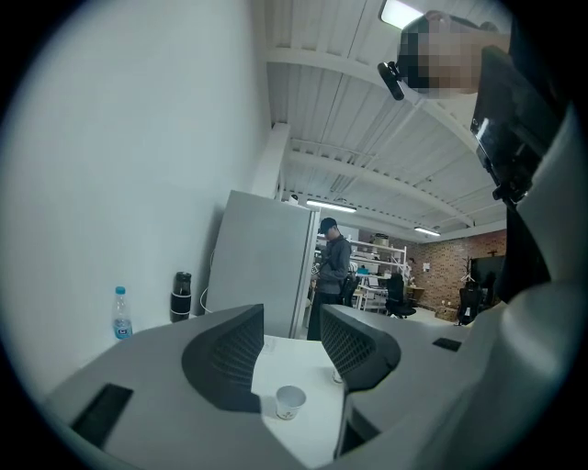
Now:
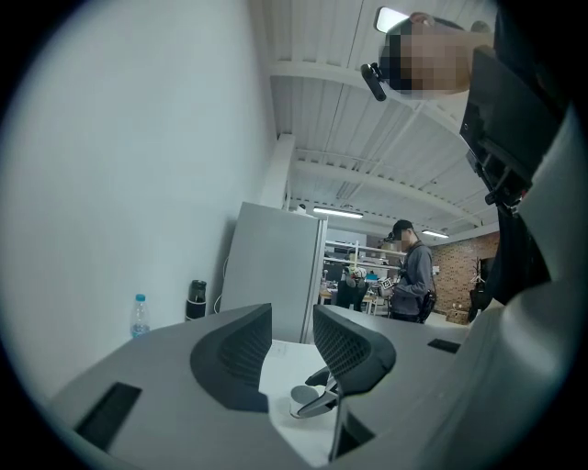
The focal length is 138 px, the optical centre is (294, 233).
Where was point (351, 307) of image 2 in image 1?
[343, 301]
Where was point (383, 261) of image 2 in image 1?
[374, 256]
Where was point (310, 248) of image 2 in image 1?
[301, 240]
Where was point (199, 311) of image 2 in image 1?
[185, 305]
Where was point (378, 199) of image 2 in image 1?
[372, 194]
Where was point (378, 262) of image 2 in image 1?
[369, 256]
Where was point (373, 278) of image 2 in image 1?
[364, 273]
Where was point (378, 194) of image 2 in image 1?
[373, 189]
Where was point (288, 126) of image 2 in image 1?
[283, 115]
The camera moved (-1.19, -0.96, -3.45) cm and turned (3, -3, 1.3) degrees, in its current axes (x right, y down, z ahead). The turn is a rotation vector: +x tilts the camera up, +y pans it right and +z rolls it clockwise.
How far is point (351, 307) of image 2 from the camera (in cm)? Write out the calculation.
Match in image 1: (343, 301)
Lens distortion: too large to triangulate
Depth by eye ≈ 200.3 cm
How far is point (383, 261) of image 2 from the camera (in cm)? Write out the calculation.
Match in image 1: (374, 256)
Lens distortion: too large to triangulate
Depth by eye ≈ 362.1 cm
